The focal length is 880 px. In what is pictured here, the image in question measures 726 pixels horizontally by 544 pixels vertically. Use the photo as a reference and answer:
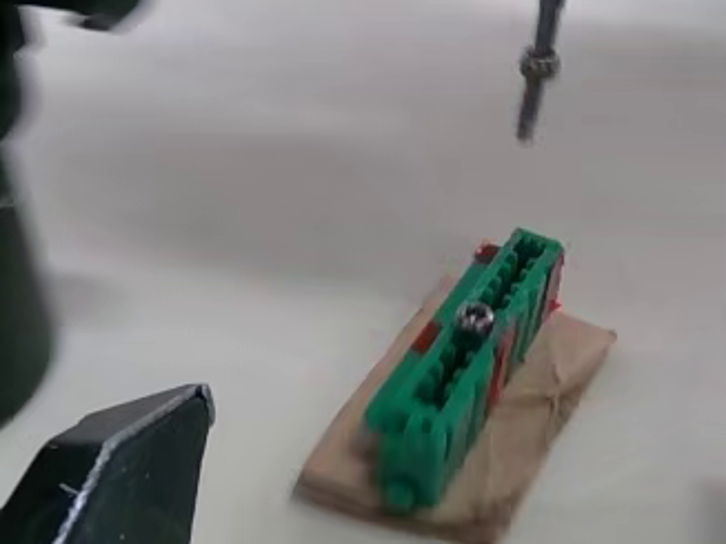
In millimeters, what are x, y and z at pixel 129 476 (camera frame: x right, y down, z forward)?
(-20, 18, 77)

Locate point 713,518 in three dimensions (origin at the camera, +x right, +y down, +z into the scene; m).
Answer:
(0.047, 0.033, 0.111)

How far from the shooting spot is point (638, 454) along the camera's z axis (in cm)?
12.1

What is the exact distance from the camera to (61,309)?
14.5cm

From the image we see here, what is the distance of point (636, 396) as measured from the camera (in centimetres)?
13.0

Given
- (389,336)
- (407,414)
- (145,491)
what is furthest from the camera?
(389,336)

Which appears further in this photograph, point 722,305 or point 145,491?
point 722,305

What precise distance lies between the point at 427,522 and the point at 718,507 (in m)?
0.040

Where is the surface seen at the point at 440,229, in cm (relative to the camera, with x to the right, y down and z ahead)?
(1.5, -0.8, 16.5)

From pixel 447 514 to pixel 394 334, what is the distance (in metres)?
0.039

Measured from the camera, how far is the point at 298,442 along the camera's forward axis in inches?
4.82

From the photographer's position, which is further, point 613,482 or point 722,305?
point 722,305

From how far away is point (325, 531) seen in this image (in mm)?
110

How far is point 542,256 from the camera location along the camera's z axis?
0.133 m

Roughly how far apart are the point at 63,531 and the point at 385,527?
5.3 centimetres

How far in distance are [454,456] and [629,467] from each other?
0.091ft

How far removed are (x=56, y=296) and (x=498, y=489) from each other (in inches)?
3.15

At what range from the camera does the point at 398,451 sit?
0.108 metres

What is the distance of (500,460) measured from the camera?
0.372ft

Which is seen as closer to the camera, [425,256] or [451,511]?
[451,511]

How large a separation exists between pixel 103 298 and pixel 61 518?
8.4 cm

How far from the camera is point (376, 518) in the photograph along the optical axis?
0.112 metres

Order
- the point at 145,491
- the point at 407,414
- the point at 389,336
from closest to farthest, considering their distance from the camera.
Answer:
the point at 145,491, the point at 407,414, the point at 389,336
